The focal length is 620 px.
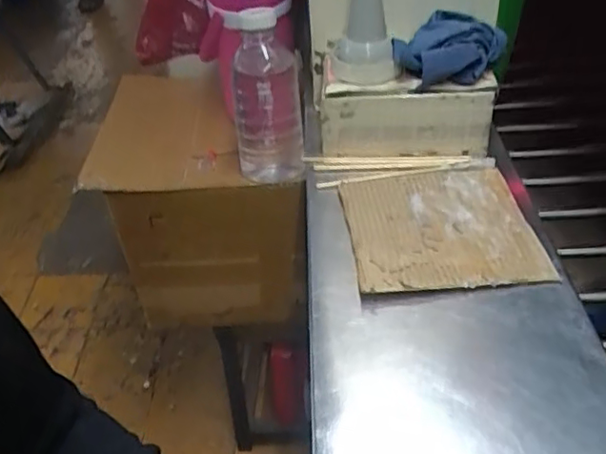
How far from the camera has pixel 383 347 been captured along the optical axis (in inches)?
20.38

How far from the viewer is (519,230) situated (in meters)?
0.622

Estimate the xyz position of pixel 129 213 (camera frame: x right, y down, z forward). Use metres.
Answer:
(-0.255, -0.020, 0.904)

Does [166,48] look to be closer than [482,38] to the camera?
No

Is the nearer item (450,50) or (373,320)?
(373,320)

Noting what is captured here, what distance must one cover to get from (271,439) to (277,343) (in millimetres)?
423

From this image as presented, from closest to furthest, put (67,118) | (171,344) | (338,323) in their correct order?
(338,323) < (171,344) < (67,118)

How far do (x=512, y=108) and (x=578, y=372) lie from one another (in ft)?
1.774

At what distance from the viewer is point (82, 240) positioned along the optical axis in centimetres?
193.1

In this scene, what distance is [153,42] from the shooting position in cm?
109.3

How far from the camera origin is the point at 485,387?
47.1 cm

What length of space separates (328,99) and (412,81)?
96 millimetres

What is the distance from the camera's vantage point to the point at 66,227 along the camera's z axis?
2.008 meters

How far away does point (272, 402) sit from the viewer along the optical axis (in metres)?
1.403

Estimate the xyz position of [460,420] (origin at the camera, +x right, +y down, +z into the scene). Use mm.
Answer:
(118, 144, 460)

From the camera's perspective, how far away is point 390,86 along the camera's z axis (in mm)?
695

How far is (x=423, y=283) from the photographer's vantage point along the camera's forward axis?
550 millimetres

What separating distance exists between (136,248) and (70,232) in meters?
1.183

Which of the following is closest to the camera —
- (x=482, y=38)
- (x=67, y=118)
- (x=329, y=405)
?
(x=329, y=405)

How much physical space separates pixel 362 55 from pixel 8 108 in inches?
93.19

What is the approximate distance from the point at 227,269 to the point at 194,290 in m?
0.077

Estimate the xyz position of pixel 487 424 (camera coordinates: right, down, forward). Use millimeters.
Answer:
(136, 146, 455)

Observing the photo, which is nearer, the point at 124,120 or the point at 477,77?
the point at 477,77
